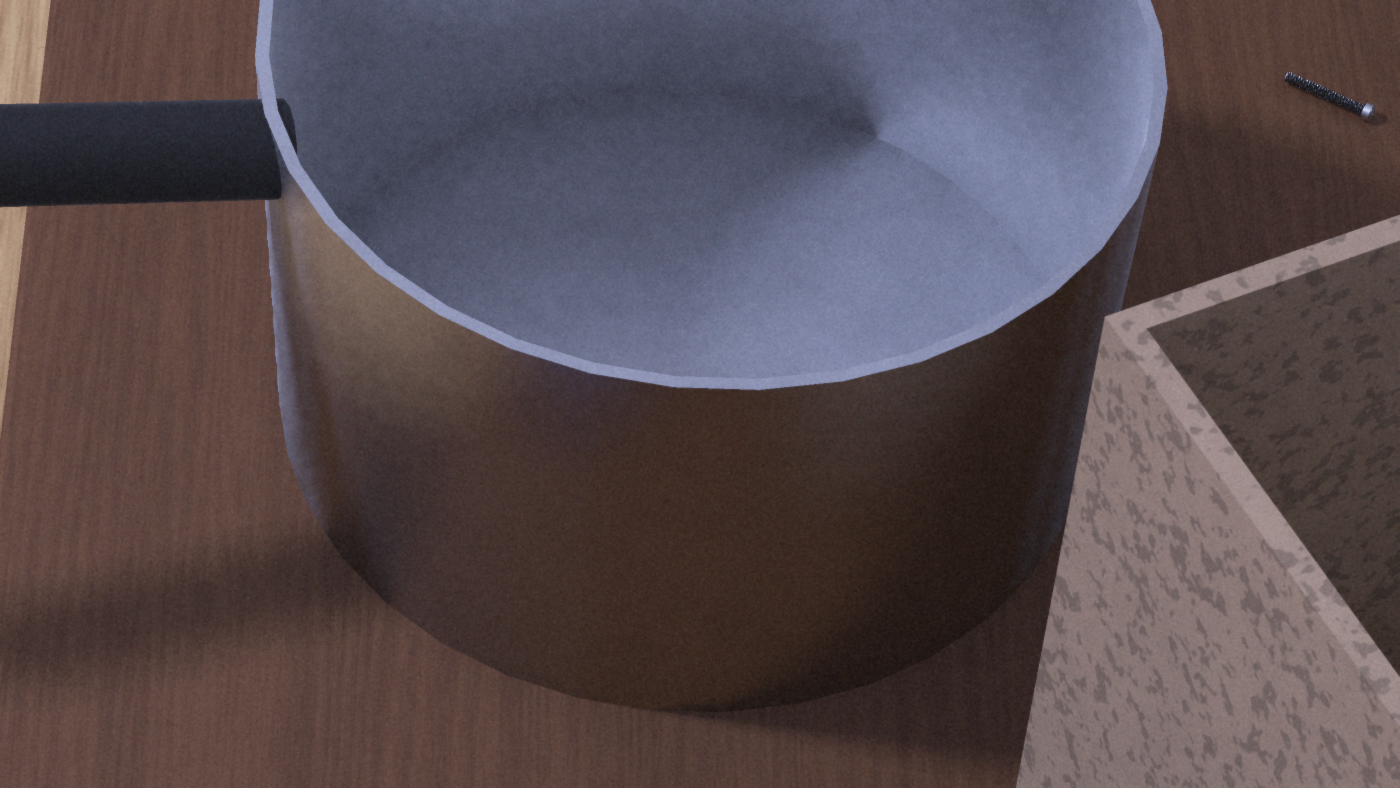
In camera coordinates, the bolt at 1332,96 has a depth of 111.5 cm.
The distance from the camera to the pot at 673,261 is 106.4 cm.
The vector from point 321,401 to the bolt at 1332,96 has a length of 29.6 cm.
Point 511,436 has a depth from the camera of 91.8 cm.
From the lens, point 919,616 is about 97.8 cm away.
